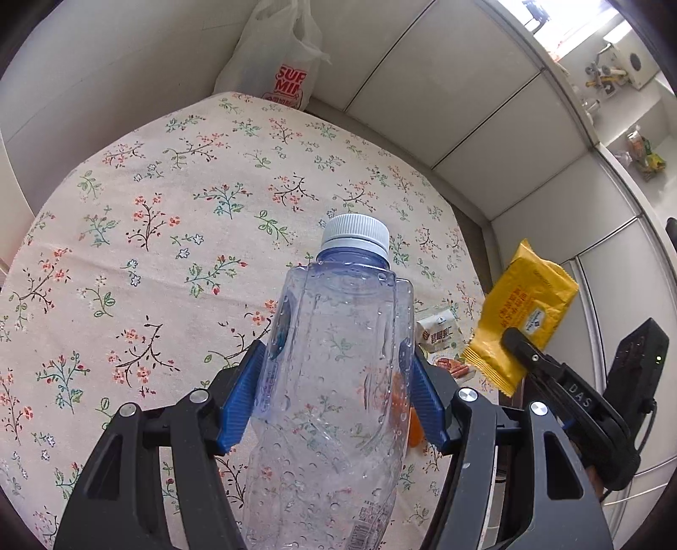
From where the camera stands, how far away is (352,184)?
0.332m

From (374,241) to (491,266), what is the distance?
1.129 m

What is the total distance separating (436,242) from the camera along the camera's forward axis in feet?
1.236

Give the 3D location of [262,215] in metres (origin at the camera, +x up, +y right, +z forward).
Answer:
(0.063, -0.069, 0.244)

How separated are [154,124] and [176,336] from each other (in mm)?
268

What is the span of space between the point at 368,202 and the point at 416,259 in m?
0.097

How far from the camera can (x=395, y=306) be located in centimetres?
9.6

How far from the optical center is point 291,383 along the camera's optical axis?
85mm

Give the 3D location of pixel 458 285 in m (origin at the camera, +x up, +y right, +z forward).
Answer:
(-0.008, 0.185, 0.358)

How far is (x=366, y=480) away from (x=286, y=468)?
2.8 centimetres

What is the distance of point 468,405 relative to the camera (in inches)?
2.59

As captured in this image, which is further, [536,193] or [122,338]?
[536,193]

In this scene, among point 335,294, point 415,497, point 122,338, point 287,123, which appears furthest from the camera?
point 287,123

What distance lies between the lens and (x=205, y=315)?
18.2 cm

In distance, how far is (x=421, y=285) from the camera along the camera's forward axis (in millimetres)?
312

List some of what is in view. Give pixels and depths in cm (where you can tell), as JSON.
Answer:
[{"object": "counter", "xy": [169, 212], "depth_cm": 19.6}, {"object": "clear plastic bottle", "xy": [334, 372]}]

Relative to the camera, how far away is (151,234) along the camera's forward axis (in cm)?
18.0

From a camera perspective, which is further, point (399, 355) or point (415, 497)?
point (415, 497)
